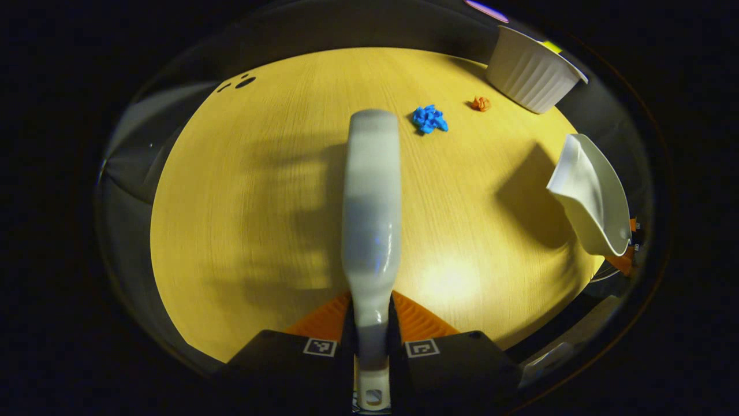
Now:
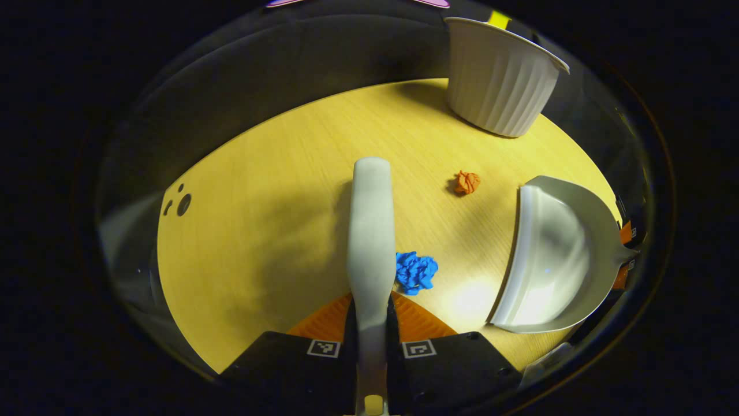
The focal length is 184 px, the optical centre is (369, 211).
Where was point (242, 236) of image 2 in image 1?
[301, 97]
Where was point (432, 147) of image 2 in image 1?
[459, 88]
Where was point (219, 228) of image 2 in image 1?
[281, 94]
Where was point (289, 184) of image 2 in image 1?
[352, 77]
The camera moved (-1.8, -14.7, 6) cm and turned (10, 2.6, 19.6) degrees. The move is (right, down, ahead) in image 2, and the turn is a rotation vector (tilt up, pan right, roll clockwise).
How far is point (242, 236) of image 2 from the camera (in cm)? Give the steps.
Same point in image 1: (301, 97)
Lens distortion: too large to triangulate
Estimated depth ≈ 18.2 cm
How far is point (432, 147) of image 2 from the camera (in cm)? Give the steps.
Same point in image 1: (459, 88)
Lens distortion: too large to triangulate
Estimated depth ≈ 21.2 cm
